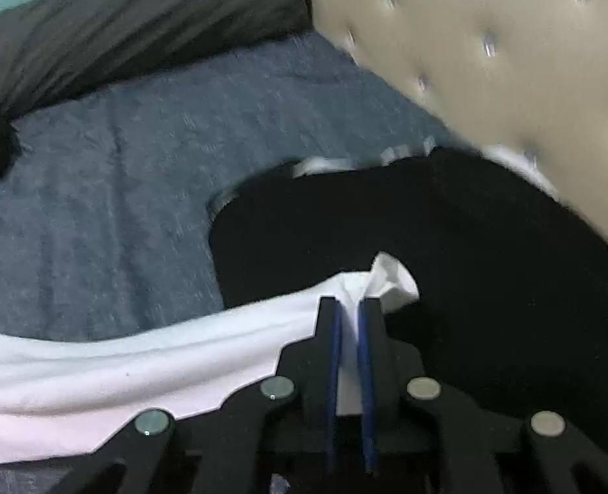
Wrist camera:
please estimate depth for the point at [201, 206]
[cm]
It's 43.6 cm away.
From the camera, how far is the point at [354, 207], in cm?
Looks like 25.2 cm.
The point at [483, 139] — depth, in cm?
Looks like 43.4 cm.
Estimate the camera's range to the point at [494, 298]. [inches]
Somewhere near 7.1 in.
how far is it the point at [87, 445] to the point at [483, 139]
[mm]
About 480 mm.
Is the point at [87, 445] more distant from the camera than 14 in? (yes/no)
no
